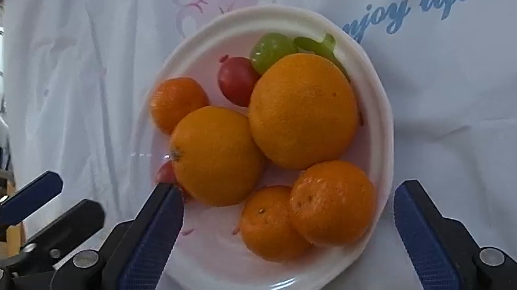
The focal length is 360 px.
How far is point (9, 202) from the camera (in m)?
0.183
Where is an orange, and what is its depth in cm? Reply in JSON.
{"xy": [303, 105], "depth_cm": 17.3}
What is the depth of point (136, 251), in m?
0.078
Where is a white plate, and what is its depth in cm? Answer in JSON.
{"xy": [210, 261], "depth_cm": 21.8}
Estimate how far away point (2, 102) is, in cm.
189.2
